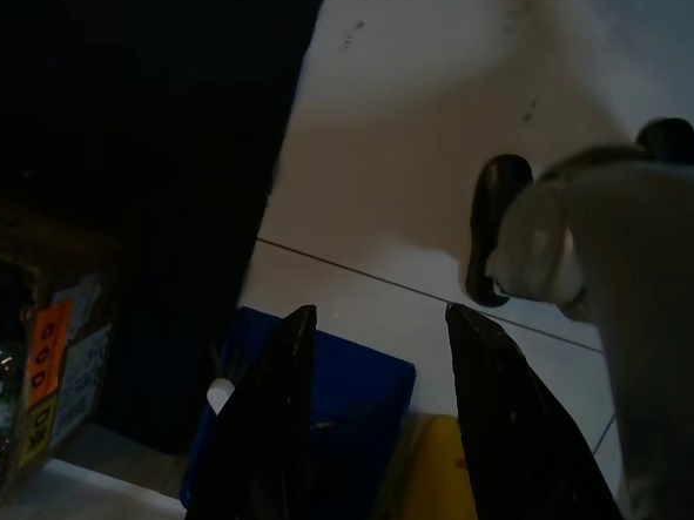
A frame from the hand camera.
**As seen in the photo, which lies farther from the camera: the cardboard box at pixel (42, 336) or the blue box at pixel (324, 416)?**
the blue box

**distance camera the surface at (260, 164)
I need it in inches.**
about 22.7 inches

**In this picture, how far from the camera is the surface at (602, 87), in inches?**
about 20.9 inches

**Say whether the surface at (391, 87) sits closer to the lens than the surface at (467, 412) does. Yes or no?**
no

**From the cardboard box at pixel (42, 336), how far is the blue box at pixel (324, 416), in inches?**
about 13.6 inches

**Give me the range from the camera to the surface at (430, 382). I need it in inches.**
about 24.3 inches

